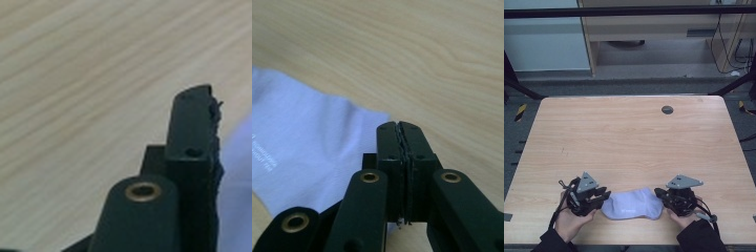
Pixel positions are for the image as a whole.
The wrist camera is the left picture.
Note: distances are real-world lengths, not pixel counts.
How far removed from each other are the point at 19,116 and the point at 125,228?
115 millimetres

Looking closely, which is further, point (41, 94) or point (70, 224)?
point (41, 94)

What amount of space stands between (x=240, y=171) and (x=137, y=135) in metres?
0.04

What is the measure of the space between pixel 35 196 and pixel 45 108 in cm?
3.4

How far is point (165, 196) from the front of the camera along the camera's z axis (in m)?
0.07

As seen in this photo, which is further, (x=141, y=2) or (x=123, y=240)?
(x=141, y=2)

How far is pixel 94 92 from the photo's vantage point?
6.85 inches

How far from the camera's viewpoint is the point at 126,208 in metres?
0.07

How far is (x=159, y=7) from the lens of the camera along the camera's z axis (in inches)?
7.49

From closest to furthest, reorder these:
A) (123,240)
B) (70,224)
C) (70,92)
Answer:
1. (123,240)
2. (70,224)
3. (70,92)

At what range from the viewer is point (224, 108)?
0.544ft

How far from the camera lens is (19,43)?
187mm

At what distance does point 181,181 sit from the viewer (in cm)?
7.8

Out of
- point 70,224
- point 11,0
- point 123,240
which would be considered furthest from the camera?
point 11,0

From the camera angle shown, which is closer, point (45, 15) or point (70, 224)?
point (70, 224)

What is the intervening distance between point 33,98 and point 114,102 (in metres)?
0.03

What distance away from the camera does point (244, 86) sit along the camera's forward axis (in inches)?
6.66

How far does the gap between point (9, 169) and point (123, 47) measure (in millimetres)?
64

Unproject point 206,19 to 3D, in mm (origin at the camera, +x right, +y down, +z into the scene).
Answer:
(35, -46, 185)

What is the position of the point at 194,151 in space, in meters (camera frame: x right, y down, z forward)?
(0.012, 0.005, 0.079)

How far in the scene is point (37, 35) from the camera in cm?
18.9

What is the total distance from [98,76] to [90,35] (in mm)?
21

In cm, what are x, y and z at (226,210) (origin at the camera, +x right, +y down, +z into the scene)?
(3.2, 2.6, 13.7)
